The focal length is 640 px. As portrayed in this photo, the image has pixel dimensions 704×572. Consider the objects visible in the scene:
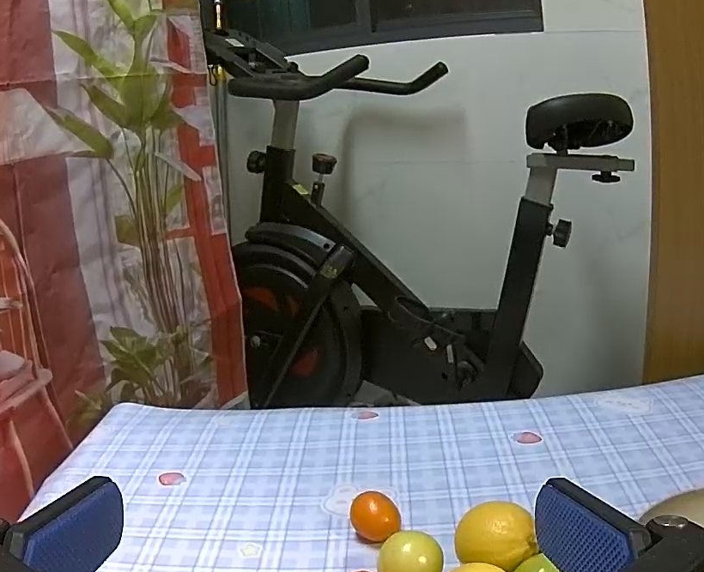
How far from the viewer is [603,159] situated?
1.088 metres

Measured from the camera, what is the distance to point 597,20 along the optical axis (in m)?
1.259

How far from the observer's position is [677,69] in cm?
70.5

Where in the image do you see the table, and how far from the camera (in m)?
(511, 439), 0.615 m

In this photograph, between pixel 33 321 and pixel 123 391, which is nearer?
pixel 33 321

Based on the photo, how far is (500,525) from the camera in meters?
0.405

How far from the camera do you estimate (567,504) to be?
11.8 cm

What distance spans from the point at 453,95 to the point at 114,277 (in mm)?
867

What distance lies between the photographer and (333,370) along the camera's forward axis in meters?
1.468

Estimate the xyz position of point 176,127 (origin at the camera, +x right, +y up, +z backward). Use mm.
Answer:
(-344, 318, -1224)

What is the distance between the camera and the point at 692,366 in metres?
0.799

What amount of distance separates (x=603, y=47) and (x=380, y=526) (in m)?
1.197

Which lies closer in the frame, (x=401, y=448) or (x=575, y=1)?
(x=401, y=448)

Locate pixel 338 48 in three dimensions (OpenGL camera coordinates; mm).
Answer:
(-31, 611, -1583)

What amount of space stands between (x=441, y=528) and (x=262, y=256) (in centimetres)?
104.0

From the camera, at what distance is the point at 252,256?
1.471m

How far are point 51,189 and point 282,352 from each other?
2.278ft

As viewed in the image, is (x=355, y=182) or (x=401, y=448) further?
(x=355, y=182)
